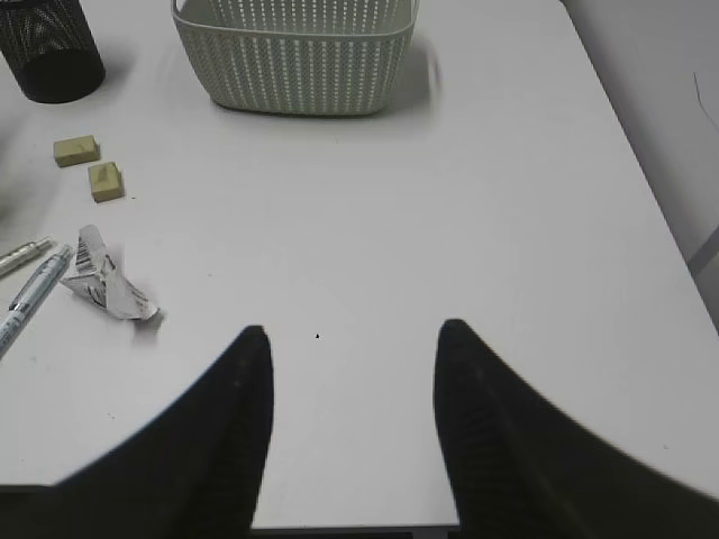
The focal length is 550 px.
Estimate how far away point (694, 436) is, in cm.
33.8
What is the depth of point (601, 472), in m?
0.068
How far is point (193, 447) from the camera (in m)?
0.073
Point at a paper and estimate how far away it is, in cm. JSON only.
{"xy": [98, 283], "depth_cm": 38.7}
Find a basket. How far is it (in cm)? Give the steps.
Location: (281, 56)
Opposite edges: (189, 57), (403, 57)
Apparent size = 403 - 189 = 214 px
Real size ≈ 18.1 cm
Distance from the camera = focal length × real size / apparent size = 550 × 18.1 / 214 = 46.5 cm
